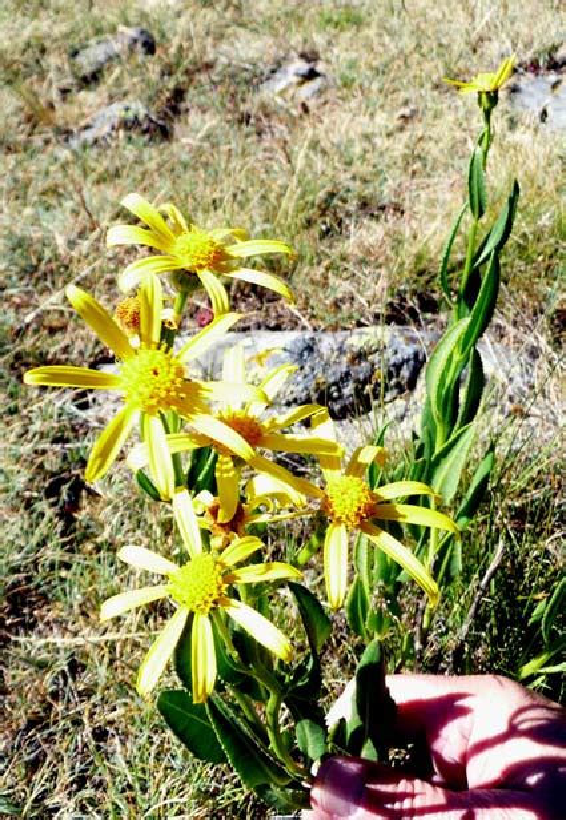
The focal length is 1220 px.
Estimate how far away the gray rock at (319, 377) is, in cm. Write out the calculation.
Opposite edges: (194, 367), (425, 361)
Real size: about 11.8 cm
Apparent size = sqrt((425 - 194)^2 + (367 - 361)^2) = 231 px
Depth = focal length * real size / apparent size = 1220 * 11.8 / 231 = 62.3 cm
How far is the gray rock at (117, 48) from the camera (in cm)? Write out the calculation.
Opposite edges: (71, 73), (153, 35)
Real size: about 9.2 cm
Apparent size = sqrt((153 - 71)^2 + (73 - 35)^2) = 90 px
Depth = focal length * real size / apparent size = 1220 * 9.2 / 90 = 124.7 cm
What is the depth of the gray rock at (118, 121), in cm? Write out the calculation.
Opposite edges: (69, 138), (169, 126)
Real size: about 8.7 cm
Apparent size = sqrt((169 - 69)^2 + (138 - 126)^2) = 101 px
Depth = focal length * real size / apparent size = 1220 * 8.7 / 101 = 105.1 cm
